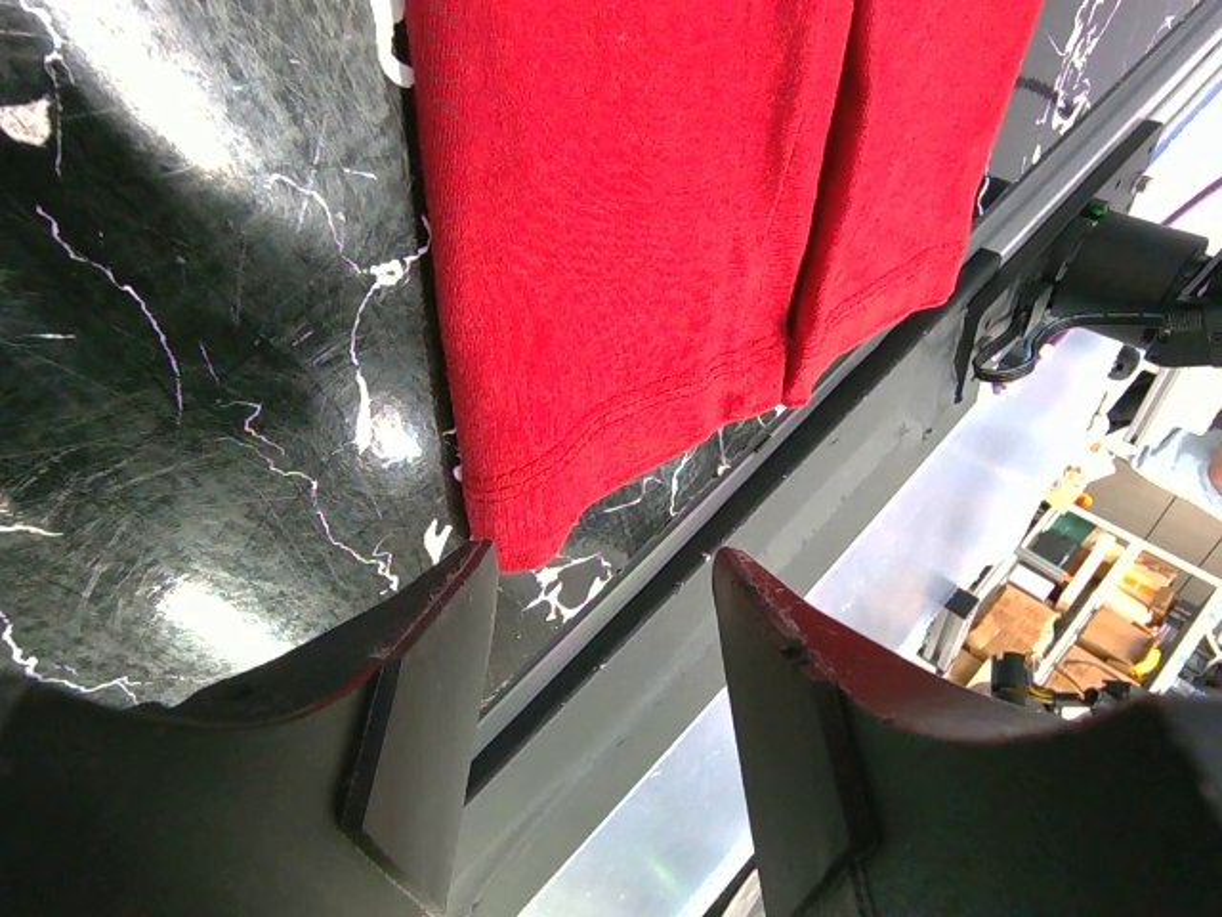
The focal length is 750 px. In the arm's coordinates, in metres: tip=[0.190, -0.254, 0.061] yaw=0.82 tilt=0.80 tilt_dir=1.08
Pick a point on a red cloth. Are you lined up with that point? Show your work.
Red cloth: pixel (690, 199)
Spot straight below the gripper: (475, 464)
Error right in the picture ≈ 0.071 m
Error up in the picture ≈ 0.046 m
Picture right, in the arm's axes = (cos(yaw), sin(yaw)) = (cos(0.82), sin(0.82)) = (0.682, 0.731)
Picture up, in the arm's axes = (-sin(yaw), cos(yaw)) = (-0.731, 0.682)
Move = error right × picture right + error up × picture up = 0.071 × (0.682, 0.731) + 0.046 × (-0.731, 0.682) = (0.015, 0.083) m
Target = tip + move = (0.190, -0.254) + (0.015, 0.083) = (0.205, -0.171) m
Length of the move = √(0.015² + 0.083²) = 0.084 m
Lined up (within 0.02 m)? 0.084 ≥ 0.02, so no
